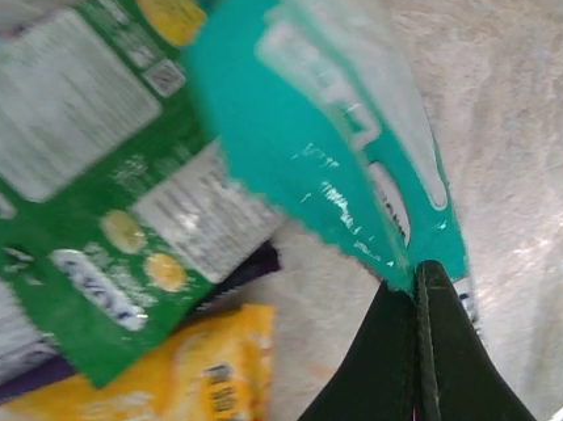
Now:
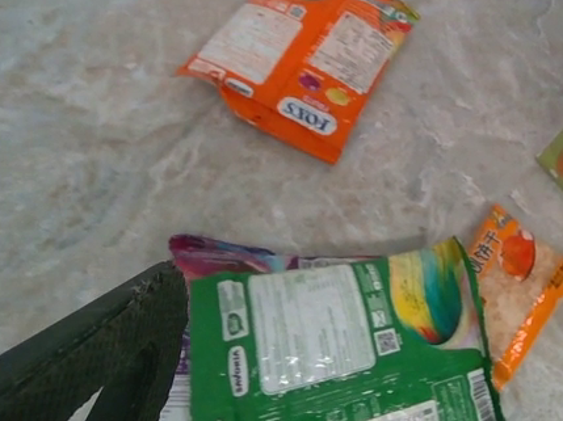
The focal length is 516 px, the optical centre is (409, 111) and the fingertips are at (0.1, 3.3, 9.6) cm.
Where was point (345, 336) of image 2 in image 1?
[103, 96]
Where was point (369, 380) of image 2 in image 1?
[161, 131]
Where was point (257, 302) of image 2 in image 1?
out of view
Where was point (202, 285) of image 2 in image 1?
out of view
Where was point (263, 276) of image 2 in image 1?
out of view
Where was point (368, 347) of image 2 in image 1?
[142, 94]
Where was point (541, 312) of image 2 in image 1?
out of view
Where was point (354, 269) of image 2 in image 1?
[81, 11]
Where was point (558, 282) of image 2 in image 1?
out of view
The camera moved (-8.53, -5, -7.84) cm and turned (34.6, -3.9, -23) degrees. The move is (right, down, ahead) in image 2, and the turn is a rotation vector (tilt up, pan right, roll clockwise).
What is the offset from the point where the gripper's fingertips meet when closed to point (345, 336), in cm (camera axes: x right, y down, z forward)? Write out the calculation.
In image 1: (103, 96)
Lens distortion: small
Without the rotation = (103, 96) rotated by (-34.6, 3.9, 23) degrees = (88, 295)
Disparity in x = 88 - 345 = -257 px
Pixels from centre = 88 - 409 = -321 px
Depth = (focal length * move right - pixels from centre * move ahead) / disparity = (516 * (-8.53) - (-321) * (-7.84)) / (-257) = (-4401.48 - 2516.64) / (-257) = -6918.12 / (-257) = 26.9 cm
Right of the camera = (x - centre x) * depth / focal length = (345 - 409) * 26.9 / 516 = -3.3 cm
Down from the camera = (y - centre y) * depth / focal length = (336 - 111) * 26.9 / 516 = 11.7 cm
Offset = (right, down, depth) - fingertips = (-3.3, 11.7, 26.9) - (0.1, 3.3, 9.6) = (-3.4, 8.4, 17.3) cm
Between the fingers? no
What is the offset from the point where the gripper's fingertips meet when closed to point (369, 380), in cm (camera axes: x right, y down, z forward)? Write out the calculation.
In image 1: (161, 131)
Lens distortion: small
Without the rotation = (161, 131) rotated by (-34.6, 3.9, 23) degrees = (112, 359)
Disparity in x = 112 - 369 = -257 px
Pixels from centre = 112 - 409 = -297 px
Depth = (focal length * move right - pixels from centre * move ahead) / disparity = (516 * (-8.53) - (-297) * (-7.84)) / (-257) = (-4401.48 - 2328.48) / (-257) = -6729.96 / (-257) = 26.2 cm
Right of the camera = (x - centre x) * depth / focal length = (369 - 409) * 26.2 / 516 = -2.0 cm
Down from the camera = (y - centre y) * depth / focal length = (380 - 111) * 26.2 / 516 = 13.7 cm
Offset = (right, down, depth) - fingertips = (-2.0, 13.7, 26.2) - (0.1, 3.3, 9.6) = (-2.1, 10.4, 16.6) cm
Between the fingers? no
